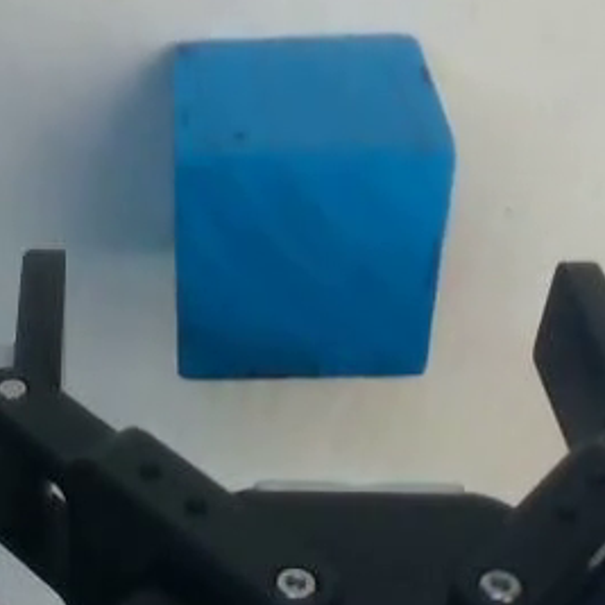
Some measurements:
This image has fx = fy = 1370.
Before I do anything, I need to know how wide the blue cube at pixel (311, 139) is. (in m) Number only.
0.048
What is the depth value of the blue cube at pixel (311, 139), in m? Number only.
0.246
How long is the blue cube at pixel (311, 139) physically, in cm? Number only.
6.8
